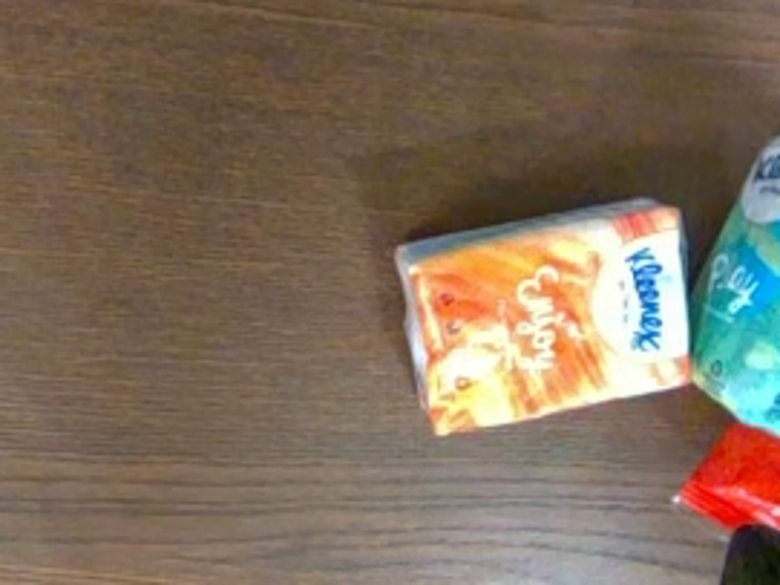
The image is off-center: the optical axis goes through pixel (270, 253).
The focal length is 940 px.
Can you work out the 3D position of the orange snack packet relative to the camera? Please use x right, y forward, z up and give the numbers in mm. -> (77, 256, -12)
